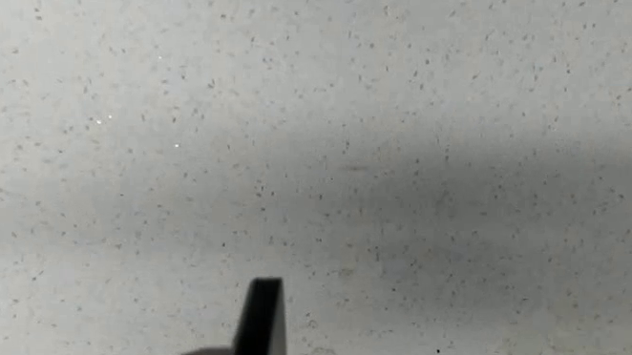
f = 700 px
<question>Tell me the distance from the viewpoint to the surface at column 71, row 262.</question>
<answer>44.1 cm</answer>
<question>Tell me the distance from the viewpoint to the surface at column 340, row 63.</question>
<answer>41.6 cm</answer>
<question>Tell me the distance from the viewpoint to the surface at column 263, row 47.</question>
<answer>41.1 cm</answer>
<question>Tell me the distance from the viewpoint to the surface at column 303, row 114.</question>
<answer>42.3 cm</answer>
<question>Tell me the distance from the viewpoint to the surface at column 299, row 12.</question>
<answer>40.7 cm</answer>
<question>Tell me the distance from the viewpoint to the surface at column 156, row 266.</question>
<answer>44.5 cm</answer>
